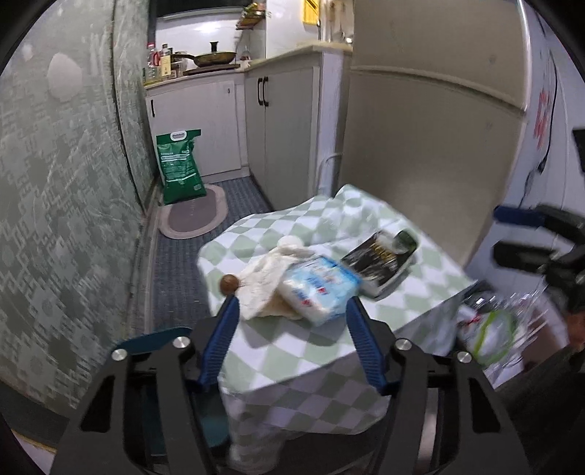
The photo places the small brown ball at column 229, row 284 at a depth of 20 cm.
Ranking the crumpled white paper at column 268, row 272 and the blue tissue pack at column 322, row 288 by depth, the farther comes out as the crumpled white paper.
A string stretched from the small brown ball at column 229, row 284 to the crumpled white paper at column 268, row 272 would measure 4 cm.
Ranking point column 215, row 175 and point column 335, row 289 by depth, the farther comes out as point column 215, row 175.
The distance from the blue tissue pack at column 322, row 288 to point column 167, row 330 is 32 cm.
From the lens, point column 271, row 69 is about 66 cm away.
